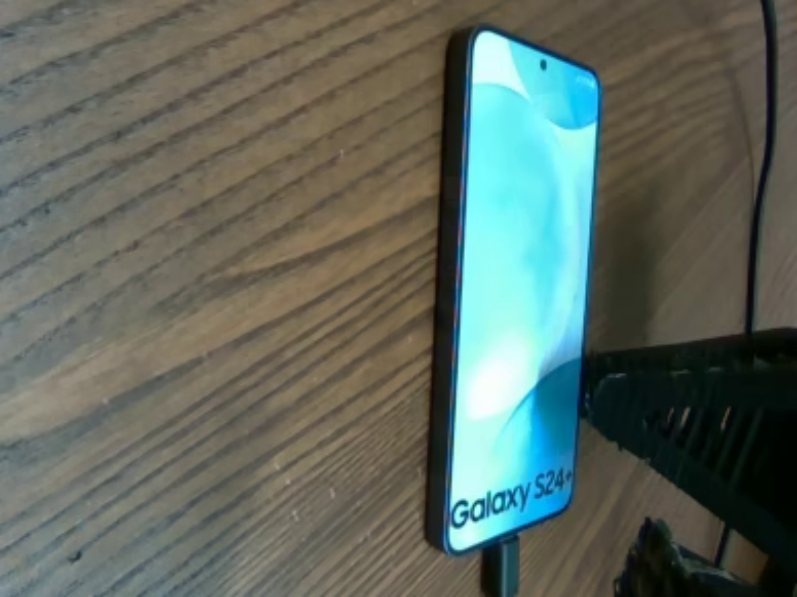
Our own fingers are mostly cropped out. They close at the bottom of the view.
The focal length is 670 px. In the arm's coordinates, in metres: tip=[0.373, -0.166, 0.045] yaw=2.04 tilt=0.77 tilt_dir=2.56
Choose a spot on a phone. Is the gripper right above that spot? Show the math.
Phone: at (518, 302)
Spot straight below the gripper: (133, 473)
Error right in the picture ≈ 0.127 m
Error up in the picture ≈ 0.032 m
Picture right, in the arm's axes = (cos(yaw), sin(yaw)) = (cos(2.04), sin(2.04)) = (-0.452, 0.892)
Picture up, in the arm's axes = (-sin(yaw), cos(yaw)) = (-0.892, -0.452)
Move = error right × picture right + error up × picture up = 0.127 × (-0.452, 0.892) + 0.032 × (-0.892, -0.452) = (-0.086, 0.099) m
Goal = tip + move = (0.373, -0.166) + (-0.086, 0.099) = (0.287, -0.067) m
Length of the move = √((-0.086)² + 0.099²) = 0.131 m
Lined up (within 0.02 m)? 0.131 ≥ 0.02, so no
